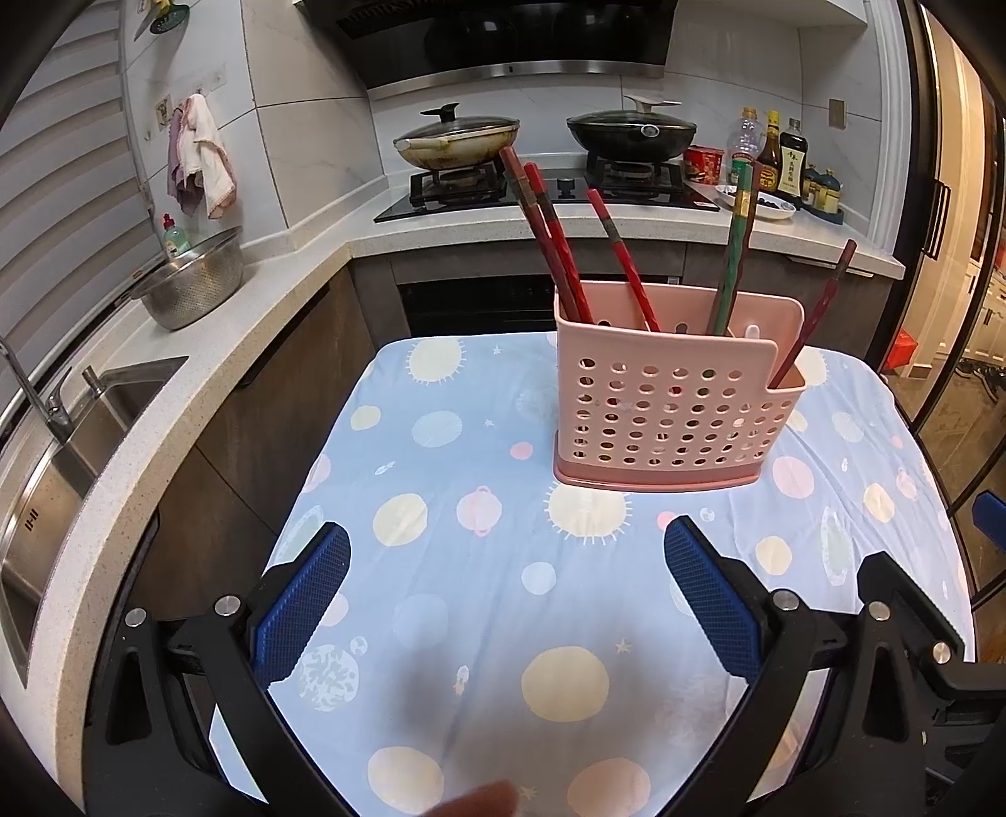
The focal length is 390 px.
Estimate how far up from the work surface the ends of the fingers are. 14.2 centimeters.
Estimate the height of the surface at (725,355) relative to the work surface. 13.1 centimeters.
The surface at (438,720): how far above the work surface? 0.0 centimeters.
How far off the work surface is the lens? 25.8 centimeters.
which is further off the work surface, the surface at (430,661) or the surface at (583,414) The surface at (583,414).
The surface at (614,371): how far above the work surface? 11.2 centimeters.
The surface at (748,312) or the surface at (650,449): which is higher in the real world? The surface at (748,312).
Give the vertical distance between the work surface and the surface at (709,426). 7.1 centimeters.
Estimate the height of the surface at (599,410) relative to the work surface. 7.9 centimeters.
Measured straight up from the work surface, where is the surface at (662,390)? 10.1 centimeters.
